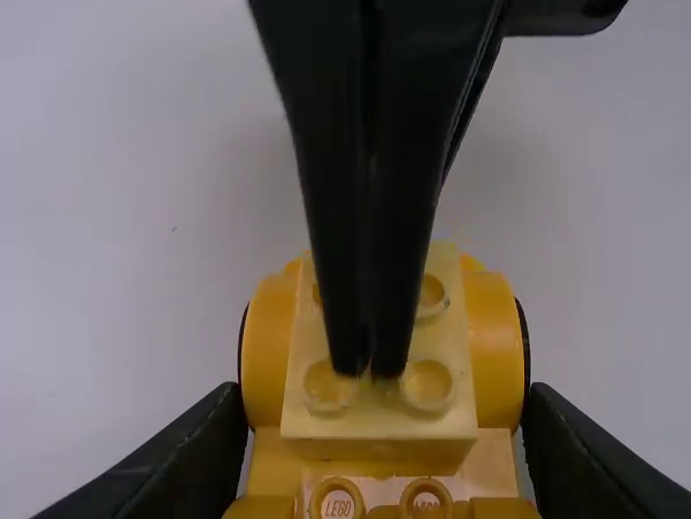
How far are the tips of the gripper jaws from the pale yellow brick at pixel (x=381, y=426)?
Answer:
About 25 mm
